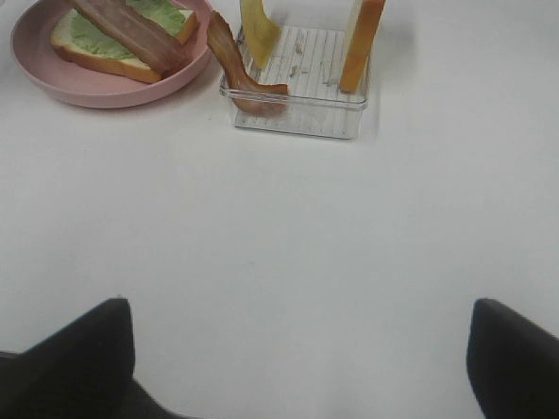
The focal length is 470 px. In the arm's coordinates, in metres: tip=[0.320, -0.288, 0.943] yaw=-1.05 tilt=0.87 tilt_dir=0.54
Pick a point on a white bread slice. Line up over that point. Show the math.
White bread slice: at (133, 68)
Going straight down, the gripper lands at: (301, 417)
Gap right in the image ≈ -0.161 m
Gap up in the image ≈ 0.315 m
Image right, in the arm's axes = (cos(yaw), sin(yaw)) = (cos(-1.05), sin(-1.05)) = (0.498, -0.867)
Image up, in the arm's axes = (-sin(yaw), cos(yaw)) = (0.867, 0.498)
Move = gap right × image right + gap up × image up = -0.161 × (0.498, -0.867) + 0.315 × (0.867, 0.498) = (0.193, 0.296) m
Target = tip + move = (0.320, -0.288) + (0.193, 0.296) = (0.513, 0.008) m
Distance to move = √(0.193² + 0.296²) = 0.353 m
Lined up before the move (within 0.02 m)? 0.353 ≥ 0.02, so no
